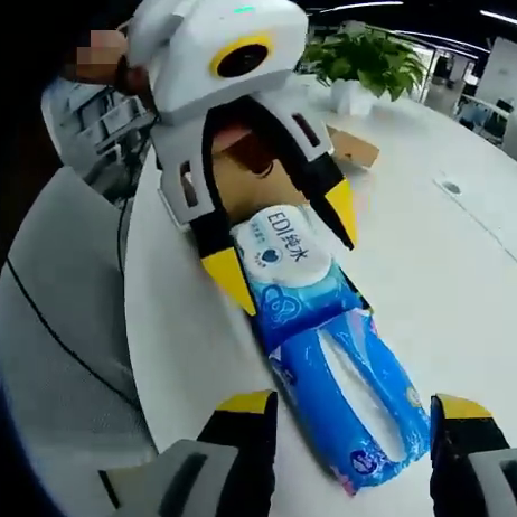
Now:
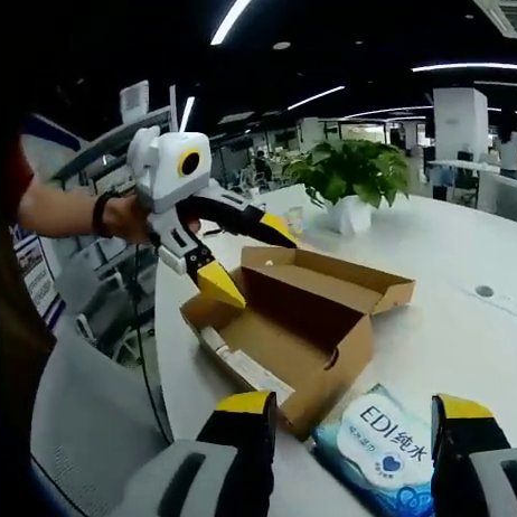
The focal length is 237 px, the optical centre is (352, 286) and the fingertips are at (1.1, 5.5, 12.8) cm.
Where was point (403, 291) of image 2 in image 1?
[362, 151]
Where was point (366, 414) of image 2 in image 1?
[273, 217]
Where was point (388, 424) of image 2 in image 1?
[286, 226]
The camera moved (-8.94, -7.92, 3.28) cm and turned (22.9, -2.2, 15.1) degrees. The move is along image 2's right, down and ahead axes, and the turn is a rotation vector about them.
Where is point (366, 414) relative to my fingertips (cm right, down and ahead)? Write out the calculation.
In image 1: (273, 217)
Lens distortion: too large to triangulate
Depth ≈ 20.2 cm
Right of the camera ≈ 1.3 cm
Down from the camera ≈ 12.3 cm
From the fingertips = (right, down, depth) - fingertips = (1.3, 12.3, 20.2) - (1.1, 5.5, 12.8) = (0.2, 6.8, 7.4) cm
Between the fingers? no
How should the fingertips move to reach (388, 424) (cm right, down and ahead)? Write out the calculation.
In image 1: (286, 226)
Lens distortion: too large to triangulate
Depth ≈ 18.8 cm
Right of the camera ≈ 3.3 cm
Down from the camera ≈ 12.7 cm
From the fingertips = (right, down, depth) - fingertips = (3.3, 12.7, 18.8) - (1.1, 5.5, 12.8) = (2.2, 7.2, 6.0) cm
Between the fingers? no
